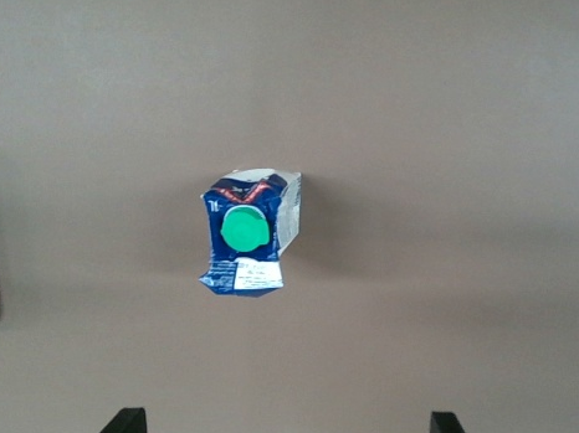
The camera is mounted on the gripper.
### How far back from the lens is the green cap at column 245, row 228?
35 centimetres.

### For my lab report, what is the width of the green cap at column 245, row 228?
4 centimetres.

